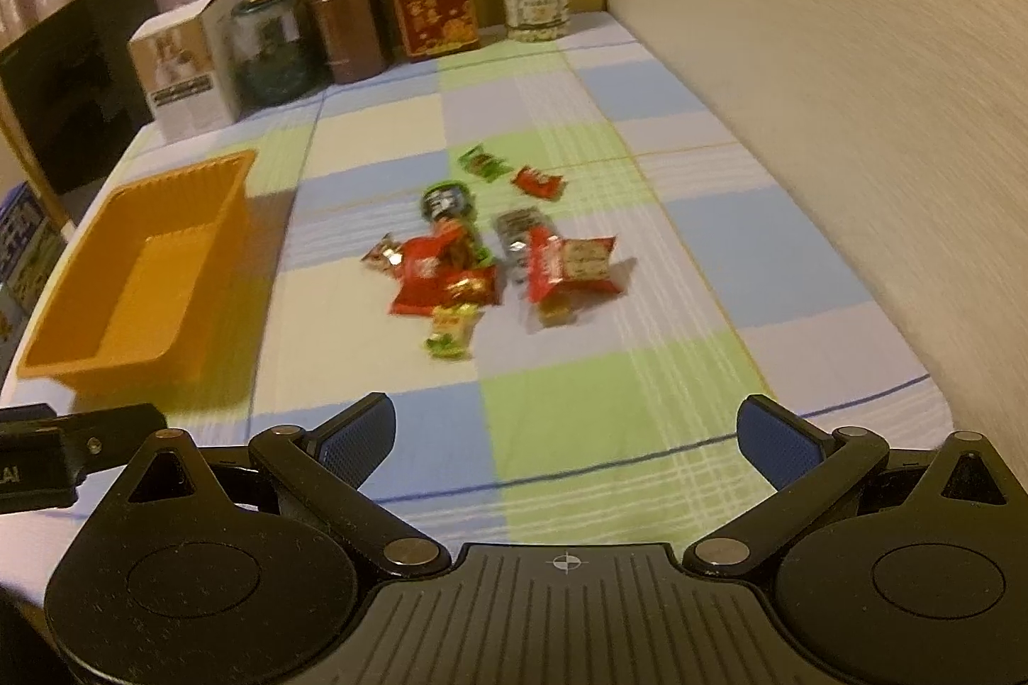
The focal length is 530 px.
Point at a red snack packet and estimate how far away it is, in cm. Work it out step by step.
Location: (545, 186)
Edges: (515, 176), (561, 190)
Apparent size = √((561 - 515)² + (190 - 176)²) = 48 px
True size ≈ 4.3 cm
Distance from the camera = focal length · true size / apparent size = 530 · 4.3 / 48 = 47.5 cm
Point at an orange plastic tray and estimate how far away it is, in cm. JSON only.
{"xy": [132, 307], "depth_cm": 39.6}
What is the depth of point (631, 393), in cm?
32.2
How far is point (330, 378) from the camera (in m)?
0.34
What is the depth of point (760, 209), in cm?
43.9
